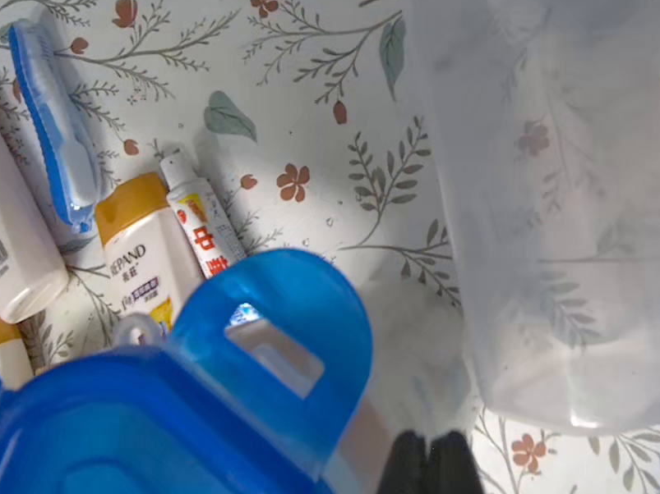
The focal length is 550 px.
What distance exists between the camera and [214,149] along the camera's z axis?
0.276 metres

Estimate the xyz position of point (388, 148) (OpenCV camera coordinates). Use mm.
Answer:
(26, -40, 236)

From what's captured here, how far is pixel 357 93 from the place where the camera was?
0.788 ft

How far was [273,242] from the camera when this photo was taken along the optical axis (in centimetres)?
26.5

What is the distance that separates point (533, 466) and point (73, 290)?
23.8 centimetres

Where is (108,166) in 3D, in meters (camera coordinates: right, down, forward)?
(-0.109, -0.041, 0.305)

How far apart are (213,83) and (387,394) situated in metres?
0.157

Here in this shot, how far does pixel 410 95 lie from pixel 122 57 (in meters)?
0.157

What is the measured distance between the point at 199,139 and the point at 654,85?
0.206 m

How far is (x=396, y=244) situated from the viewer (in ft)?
0.781

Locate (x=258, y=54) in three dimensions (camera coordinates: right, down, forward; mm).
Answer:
(-33, -85, 261)

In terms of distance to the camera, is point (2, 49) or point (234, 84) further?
point (2, 49)

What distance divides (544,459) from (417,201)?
0.350 ft

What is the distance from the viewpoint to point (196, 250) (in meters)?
0.257

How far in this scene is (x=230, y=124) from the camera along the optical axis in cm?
27.1

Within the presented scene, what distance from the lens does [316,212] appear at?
25.4 centimetres

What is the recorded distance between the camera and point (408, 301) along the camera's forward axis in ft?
0.781

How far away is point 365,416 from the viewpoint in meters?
0.250

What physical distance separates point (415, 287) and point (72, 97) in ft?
0.677
